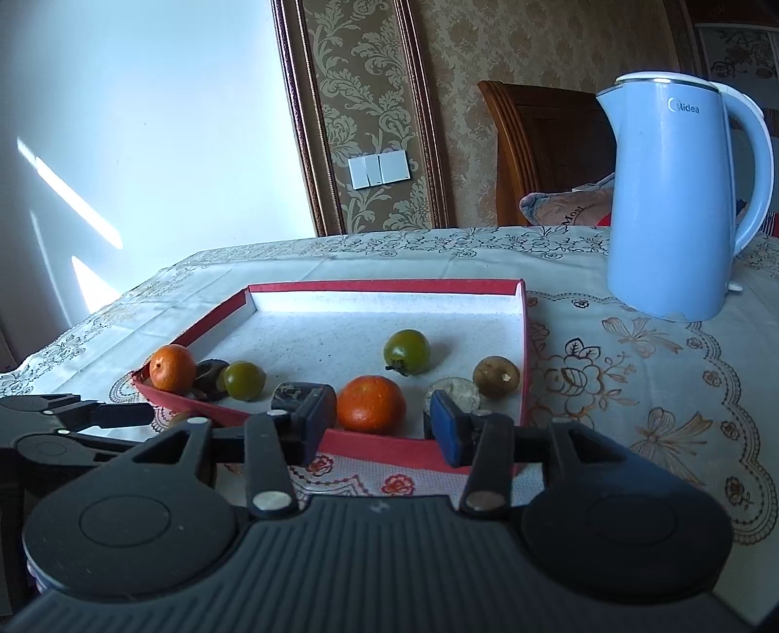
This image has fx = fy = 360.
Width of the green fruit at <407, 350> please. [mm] about 34 millimeters
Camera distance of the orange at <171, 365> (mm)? about 254 millimeters
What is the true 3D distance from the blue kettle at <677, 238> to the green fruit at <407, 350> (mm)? about 268 millimeters
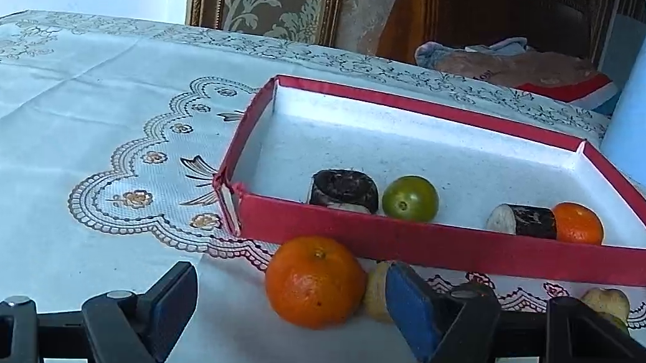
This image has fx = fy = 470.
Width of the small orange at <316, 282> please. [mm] about 43 millimeters
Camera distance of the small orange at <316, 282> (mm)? about 187 millimeters
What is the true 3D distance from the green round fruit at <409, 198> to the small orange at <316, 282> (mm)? about 101 millimeters
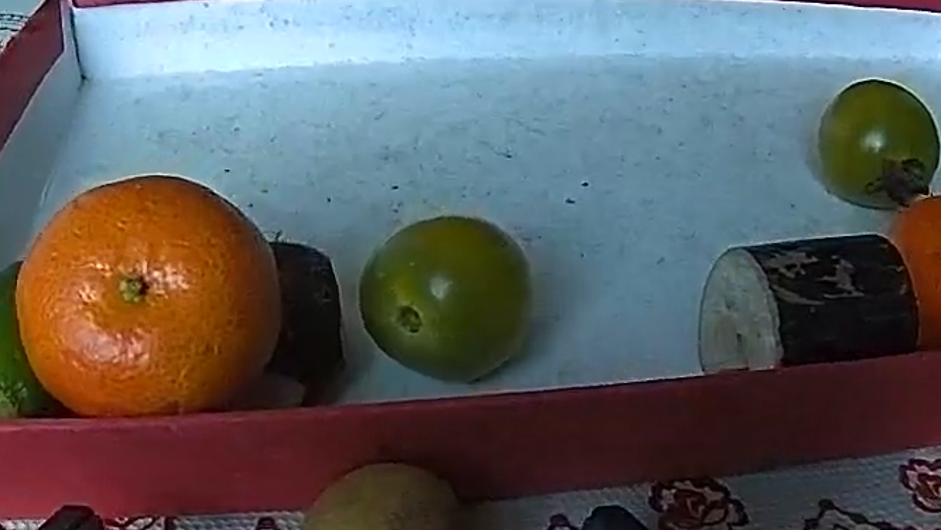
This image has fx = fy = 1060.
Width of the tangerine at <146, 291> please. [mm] about 43 millimeters
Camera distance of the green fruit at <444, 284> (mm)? about 198 millimeters
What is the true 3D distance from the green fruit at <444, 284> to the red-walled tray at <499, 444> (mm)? about 37 millimeters
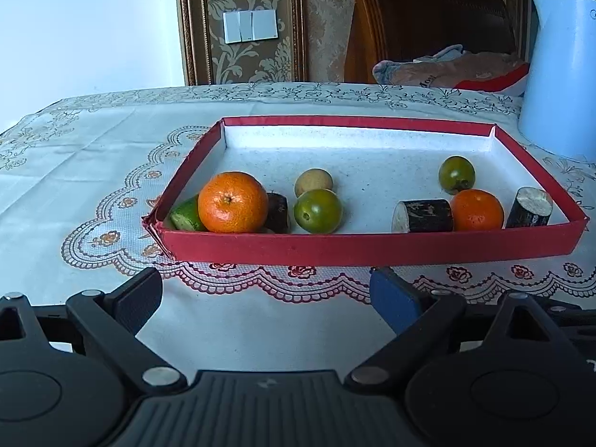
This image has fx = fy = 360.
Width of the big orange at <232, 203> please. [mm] about 42 millimeters
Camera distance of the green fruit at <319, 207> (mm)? about 239 millimeters
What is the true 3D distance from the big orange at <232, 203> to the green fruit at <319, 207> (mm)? about 63 millimeters
